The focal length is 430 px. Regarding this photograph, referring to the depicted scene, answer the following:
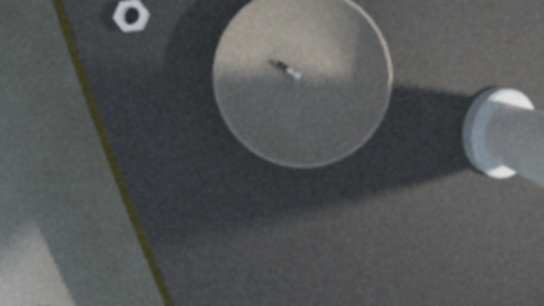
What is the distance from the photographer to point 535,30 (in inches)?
15.45

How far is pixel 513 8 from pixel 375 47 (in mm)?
183

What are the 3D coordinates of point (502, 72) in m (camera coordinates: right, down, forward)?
(0.241, -0.085, 0.398)

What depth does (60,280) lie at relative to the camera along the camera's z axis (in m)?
0.574

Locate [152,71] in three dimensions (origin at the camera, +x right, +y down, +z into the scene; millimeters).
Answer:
(-103, -73, 358)

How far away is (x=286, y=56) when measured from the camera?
366 millimetres

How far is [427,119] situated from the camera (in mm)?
399

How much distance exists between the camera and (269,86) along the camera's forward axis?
1.214 feet

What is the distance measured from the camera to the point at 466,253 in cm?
44.1

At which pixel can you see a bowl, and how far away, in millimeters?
(324, 88), 376 millimeters

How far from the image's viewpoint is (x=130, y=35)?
1.144ft

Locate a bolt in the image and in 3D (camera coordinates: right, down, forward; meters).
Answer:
(289,71), at (0.016, -0.070, 0.362)

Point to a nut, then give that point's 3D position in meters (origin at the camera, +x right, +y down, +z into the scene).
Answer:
(124, 8), at (-0.121, -0.124, 0.331)

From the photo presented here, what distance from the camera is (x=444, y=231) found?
43.0 cm
